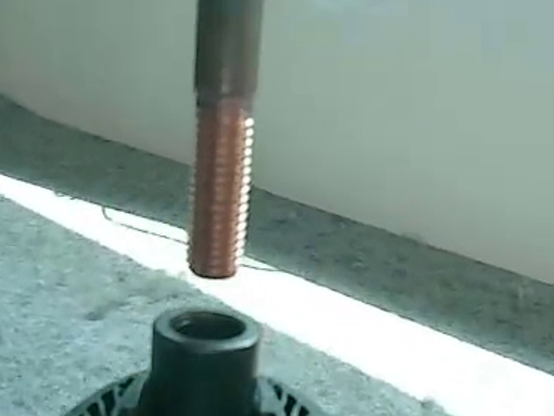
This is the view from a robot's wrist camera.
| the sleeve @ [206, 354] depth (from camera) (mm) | 108 |
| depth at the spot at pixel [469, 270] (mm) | 478 |
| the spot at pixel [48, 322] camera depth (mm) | 371 |
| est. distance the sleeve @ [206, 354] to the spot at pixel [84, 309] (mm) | 299 |
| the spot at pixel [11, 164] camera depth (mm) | 581 |
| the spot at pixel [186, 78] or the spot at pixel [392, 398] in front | spot at pixel [392, 398] |
